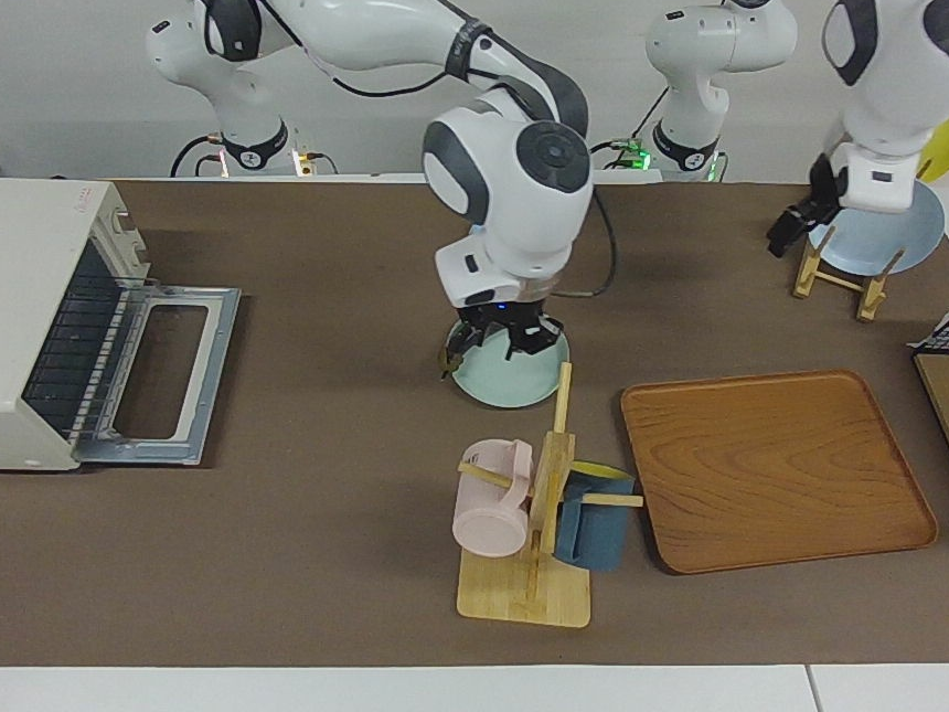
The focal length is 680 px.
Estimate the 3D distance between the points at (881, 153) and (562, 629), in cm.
63.2
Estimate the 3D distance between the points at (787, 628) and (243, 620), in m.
0.65
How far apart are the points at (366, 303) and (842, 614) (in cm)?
77.0
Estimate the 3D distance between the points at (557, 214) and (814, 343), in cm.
66.8
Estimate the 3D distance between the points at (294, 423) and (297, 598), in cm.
23.9
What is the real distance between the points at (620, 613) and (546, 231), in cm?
50.1
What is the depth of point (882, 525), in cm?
88.5
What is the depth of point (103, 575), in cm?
83.8
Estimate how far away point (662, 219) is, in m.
1.20
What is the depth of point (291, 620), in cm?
80.9
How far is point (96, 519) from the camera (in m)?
0.88
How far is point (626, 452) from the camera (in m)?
0.94
